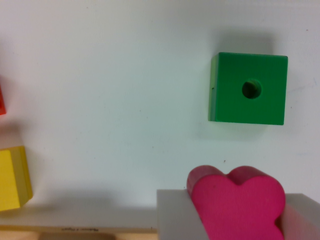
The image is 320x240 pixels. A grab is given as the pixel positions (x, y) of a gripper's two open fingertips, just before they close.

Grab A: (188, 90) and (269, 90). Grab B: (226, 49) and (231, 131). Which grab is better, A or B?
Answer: B

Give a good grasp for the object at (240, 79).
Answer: [[198, 89], [287, 92]]

